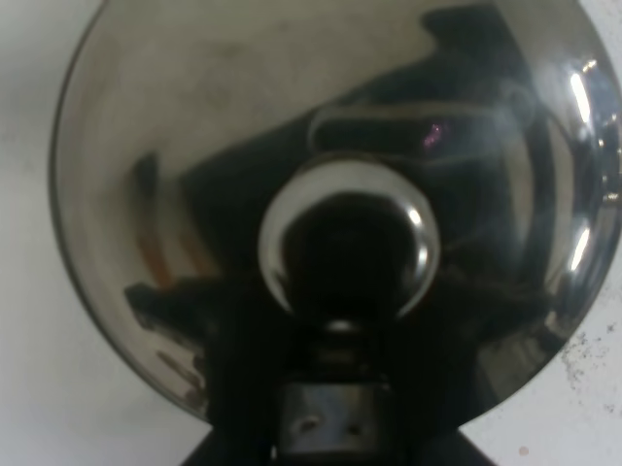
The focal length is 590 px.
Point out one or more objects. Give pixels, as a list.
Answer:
- domed lid [194,146]

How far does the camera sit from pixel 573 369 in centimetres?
19.1

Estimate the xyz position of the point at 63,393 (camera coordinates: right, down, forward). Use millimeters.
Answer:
(-84, 55, 203)

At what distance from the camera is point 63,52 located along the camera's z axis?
178 millimetres

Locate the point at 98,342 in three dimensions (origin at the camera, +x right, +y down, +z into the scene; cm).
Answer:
(-7.1, 3.7, 19.9)

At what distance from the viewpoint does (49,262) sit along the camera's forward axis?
193 mm

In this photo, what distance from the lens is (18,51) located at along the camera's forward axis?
180 millimetres

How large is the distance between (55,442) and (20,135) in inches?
4.14

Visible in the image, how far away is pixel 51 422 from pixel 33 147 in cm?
9.4

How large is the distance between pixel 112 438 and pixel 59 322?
1.74 inches

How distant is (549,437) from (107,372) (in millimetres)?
149

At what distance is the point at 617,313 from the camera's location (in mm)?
186

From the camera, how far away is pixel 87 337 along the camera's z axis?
0.651 feet

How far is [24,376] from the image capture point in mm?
202

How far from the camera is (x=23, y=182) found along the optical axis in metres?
0.188
